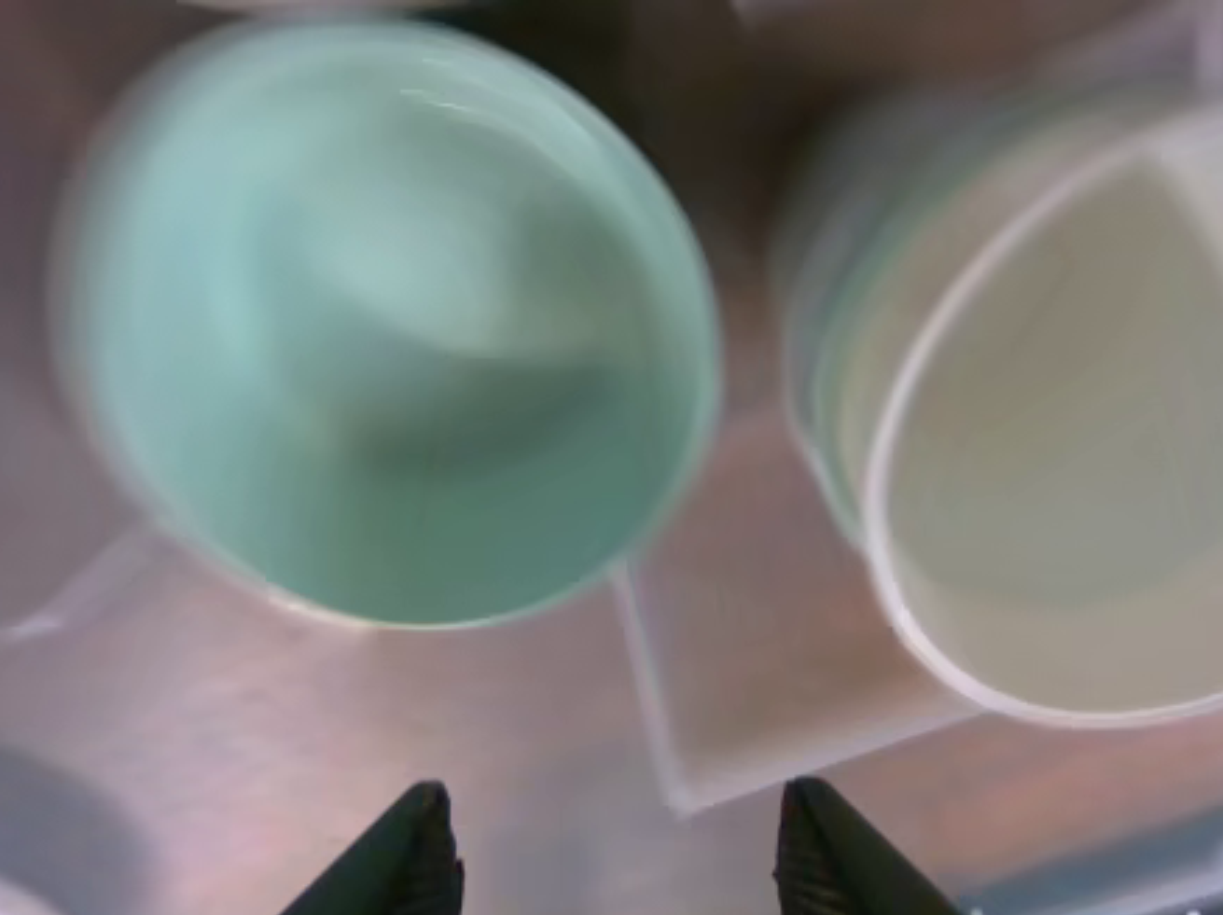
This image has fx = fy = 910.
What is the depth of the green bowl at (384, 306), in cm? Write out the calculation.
Physical span: about 15.5 cm
Edge pixels: (89, 171), (692, 472)
Span in pixels = sqrt((692 - 89)^2 + (472 - 171)^2) = 674 px
Distance = focal length * physical span / span in pixels = 910 * 15.5 / 674 = 20.9 cm
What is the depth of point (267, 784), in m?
0.30
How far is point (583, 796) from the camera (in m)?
0.31
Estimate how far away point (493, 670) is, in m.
0.28
